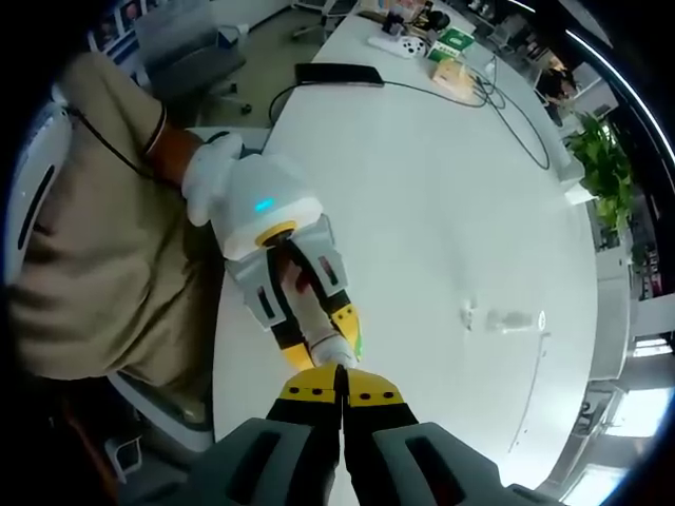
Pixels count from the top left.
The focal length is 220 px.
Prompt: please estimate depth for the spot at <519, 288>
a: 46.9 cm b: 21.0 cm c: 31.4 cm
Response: c

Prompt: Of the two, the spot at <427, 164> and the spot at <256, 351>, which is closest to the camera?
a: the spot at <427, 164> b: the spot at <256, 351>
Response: b

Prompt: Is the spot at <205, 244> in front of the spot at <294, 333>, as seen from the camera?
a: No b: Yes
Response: a

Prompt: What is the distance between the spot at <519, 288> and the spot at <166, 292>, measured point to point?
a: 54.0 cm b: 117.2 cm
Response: a

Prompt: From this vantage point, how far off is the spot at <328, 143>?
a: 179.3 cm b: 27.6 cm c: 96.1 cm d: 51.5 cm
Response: b

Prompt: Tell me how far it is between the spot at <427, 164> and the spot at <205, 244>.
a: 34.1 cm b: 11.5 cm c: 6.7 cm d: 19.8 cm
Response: a

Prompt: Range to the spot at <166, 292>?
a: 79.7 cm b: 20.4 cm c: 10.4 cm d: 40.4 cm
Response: b

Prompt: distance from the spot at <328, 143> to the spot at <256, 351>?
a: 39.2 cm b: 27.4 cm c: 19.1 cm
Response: b

